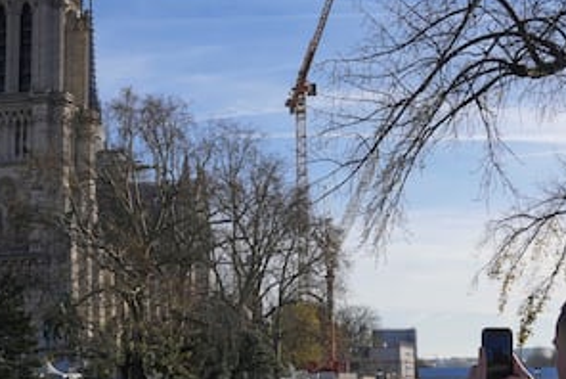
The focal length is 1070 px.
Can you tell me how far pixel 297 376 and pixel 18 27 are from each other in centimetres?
2575

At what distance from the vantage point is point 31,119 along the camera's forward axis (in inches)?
2377

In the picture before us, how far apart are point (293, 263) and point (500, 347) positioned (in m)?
36.1

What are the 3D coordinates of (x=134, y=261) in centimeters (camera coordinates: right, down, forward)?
(-453, 219, 3248)

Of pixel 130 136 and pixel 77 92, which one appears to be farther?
pixel 77 92

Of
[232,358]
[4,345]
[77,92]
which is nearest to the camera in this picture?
[4,345]

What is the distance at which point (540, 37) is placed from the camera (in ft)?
20.8

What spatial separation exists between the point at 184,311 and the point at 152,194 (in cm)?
531

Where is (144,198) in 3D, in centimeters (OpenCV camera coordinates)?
(-466, 29, 3580)

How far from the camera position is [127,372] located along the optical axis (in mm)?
33125

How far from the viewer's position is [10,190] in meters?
55.5

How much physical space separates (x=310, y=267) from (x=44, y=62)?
29.1 meters

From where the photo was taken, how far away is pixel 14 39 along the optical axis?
204ft

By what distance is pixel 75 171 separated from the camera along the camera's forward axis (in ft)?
113

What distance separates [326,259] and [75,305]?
9.54 m

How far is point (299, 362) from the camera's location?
212ft

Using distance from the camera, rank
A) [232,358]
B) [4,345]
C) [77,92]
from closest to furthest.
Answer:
[4,345]
[232,358]
[77,92]

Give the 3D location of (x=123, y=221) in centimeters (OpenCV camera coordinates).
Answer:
(-516, 102, 3433)

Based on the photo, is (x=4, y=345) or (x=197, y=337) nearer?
(x=4, y=345)

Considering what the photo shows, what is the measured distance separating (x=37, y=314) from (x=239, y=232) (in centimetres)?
764

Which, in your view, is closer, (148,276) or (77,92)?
(148,276)

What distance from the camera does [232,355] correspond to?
35.7m

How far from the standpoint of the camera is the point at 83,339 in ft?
108
